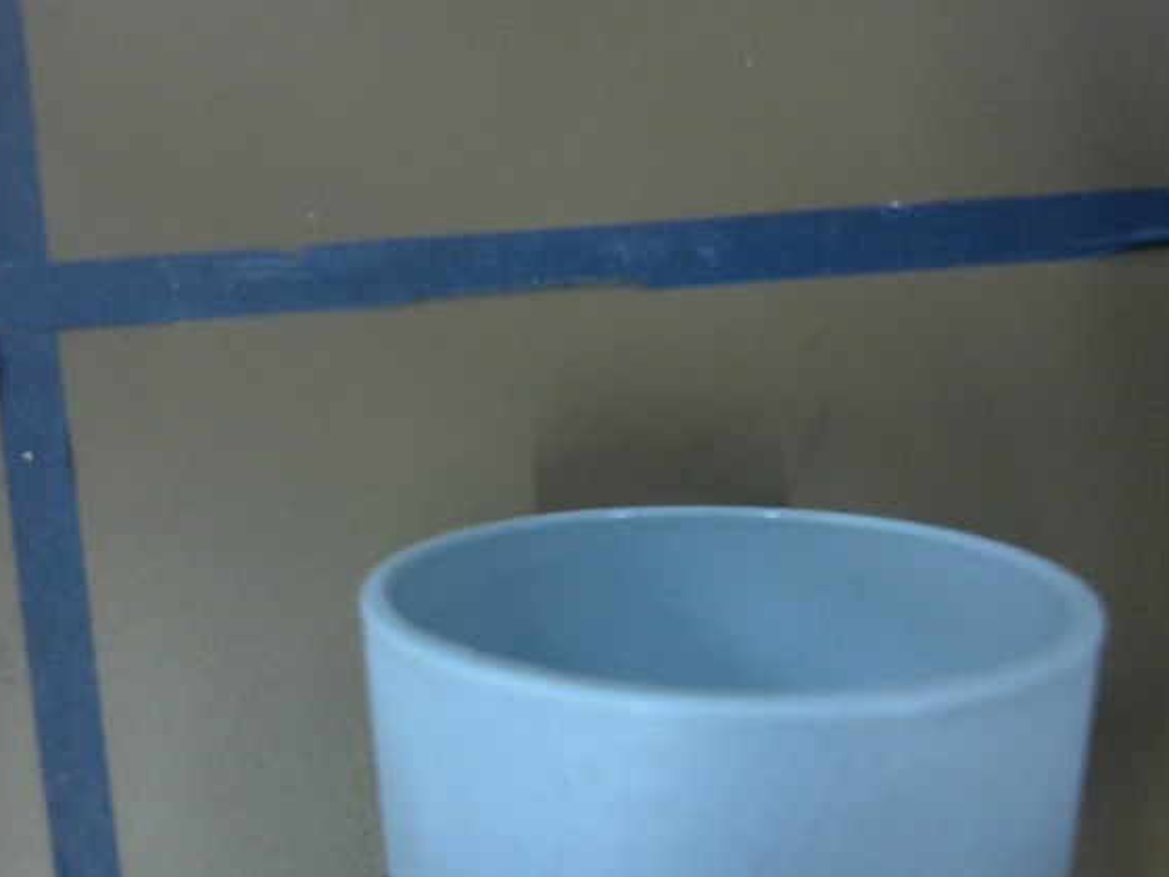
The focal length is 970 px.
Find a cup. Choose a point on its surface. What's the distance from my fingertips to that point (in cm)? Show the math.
Where the fingertips would meet: at (690, 853), depth ≈ 16.0 cm
Cup: at (708, 752), depth ≈ 9.2 cm
Forward = object depth - fingertip depth = 9.2 - 16.0 = -6.8 cm
Right of the fingertips ≈ -0.3 cm
Down from the fingertips ≈ -3.4 cm
Distance = √(forward² + right² + down²) = √((-6.8)² + (-0.3)² + (-3.4)²) = 7.6 cm
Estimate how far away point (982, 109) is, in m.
0.148
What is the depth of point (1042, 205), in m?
0.150
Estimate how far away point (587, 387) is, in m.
0.149
